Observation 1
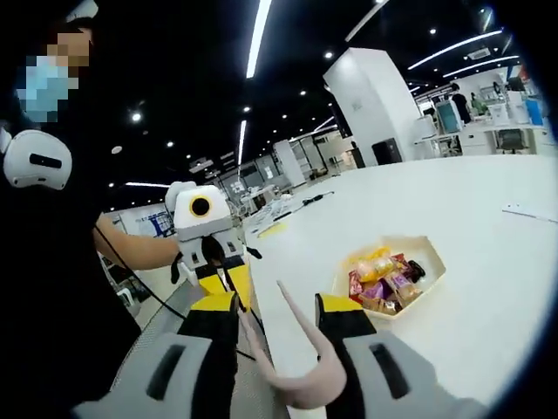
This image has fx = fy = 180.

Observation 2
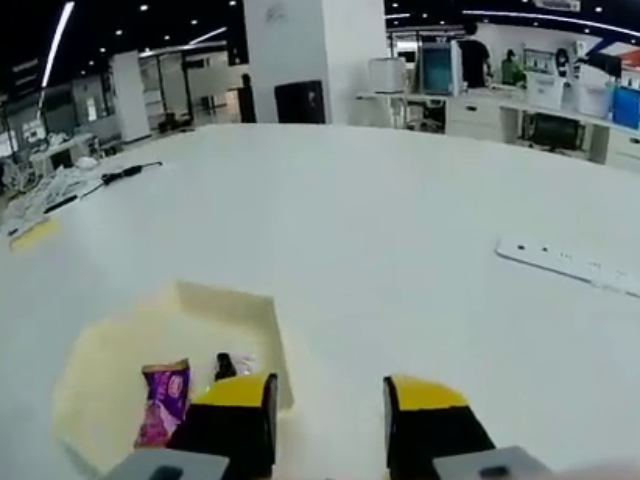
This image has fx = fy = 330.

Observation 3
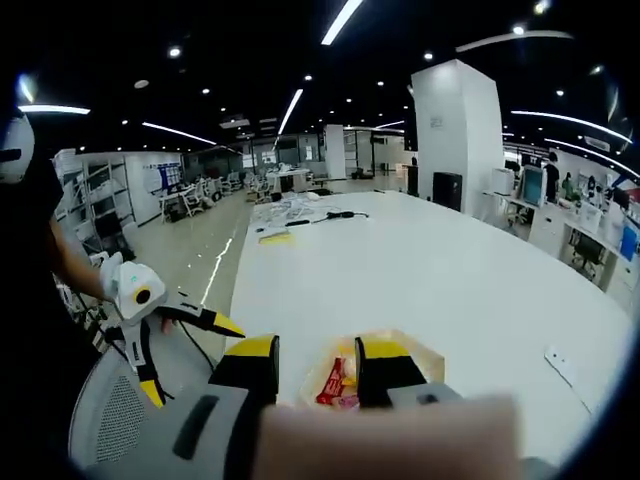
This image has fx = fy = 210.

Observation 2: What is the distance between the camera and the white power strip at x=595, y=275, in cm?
28
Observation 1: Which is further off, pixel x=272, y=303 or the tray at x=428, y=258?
pixel x=272, y=303
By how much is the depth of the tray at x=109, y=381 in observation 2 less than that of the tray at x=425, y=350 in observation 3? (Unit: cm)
5
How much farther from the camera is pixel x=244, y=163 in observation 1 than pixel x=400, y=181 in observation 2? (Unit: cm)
550
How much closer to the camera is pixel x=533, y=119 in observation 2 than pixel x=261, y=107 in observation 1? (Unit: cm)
140
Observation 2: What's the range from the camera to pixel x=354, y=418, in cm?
20
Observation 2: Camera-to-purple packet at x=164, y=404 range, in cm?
19
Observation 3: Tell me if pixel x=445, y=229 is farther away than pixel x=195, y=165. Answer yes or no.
No
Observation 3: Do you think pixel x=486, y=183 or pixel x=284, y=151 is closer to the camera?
pixel x=486, y=183
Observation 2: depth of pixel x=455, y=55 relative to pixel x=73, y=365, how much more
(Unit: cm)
162
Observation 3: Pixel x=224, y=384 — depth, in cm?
6
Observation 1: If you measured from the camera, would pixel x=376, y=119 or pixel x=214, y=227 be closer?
pixel x=214, y=227
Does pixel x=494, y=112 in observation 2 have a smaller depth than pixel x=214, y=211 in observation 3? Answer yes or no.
Yes
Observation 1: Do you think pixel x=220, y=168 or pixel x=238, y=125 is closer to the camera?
pixel x=238, y=125
